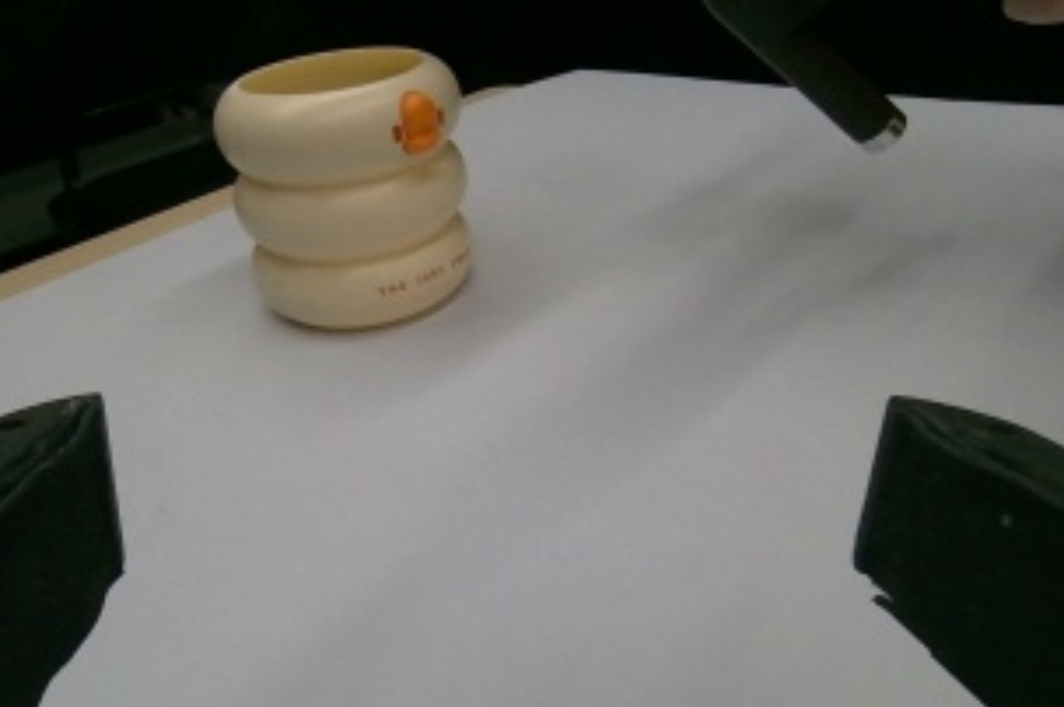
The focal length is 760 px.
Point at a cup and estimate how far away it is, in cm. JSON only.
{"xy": [334, 120], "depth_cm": 28.3}
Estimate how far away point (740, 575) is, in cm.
20.6
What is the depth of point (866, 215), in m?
0.383
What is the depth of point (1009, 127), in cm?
47.0
